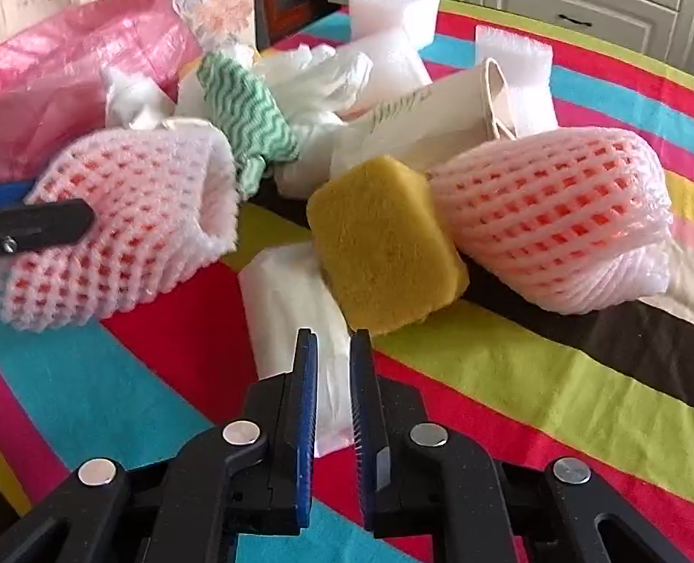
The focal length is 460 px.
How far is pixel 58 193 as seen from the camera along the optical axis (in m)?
0.15

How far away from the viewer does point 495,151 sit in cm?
18.6

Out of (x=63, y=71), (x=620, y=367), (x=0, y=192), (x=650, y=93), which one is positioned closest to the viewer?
(x=0, y=192)

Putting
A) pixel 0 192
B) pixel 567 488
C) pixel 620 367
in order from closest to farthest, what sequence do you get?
pixel 567 488 → pixel 0 192 → pixel 620 367

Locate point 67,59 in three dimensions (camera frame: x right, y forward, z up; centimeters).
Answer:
(-19.5, 24.9, 15.1)

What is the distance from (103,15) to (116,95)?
246 mm

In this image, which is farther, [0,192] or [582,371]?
[582,371]

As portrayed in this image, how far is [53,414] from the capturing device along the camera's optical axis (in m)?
0.18

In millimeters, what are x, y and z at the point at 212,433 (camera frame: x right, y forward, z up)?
(-24, 79, -29)

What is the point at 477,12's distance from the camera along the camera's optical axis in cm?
43.9

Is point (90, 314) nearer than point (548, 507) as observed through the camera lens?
No

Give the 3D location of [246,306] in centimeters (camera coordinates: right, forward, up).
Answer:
(-4.4, 19.8, -1.1)

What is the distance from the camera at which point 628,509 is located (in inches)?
2.30

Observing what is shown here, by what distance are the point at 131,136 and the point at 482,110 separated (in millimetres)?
148

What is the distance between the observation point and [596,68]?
1.156 ft

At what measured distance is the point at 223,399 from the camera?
0.19 meters

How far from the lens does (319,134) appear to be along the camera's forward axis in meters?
0.23

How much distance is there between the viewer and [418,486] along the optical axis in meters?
0.07

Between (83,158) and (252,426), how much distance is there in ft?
0.46

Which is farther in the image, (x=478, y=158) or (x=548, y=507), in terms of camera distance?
(x=478, y=158)

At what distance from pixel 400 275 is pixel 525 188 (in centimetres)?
6.0

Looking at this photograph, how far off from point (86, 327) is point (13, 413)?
0.210 feet

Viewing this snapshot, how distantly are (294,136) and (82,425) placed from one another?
0.18m
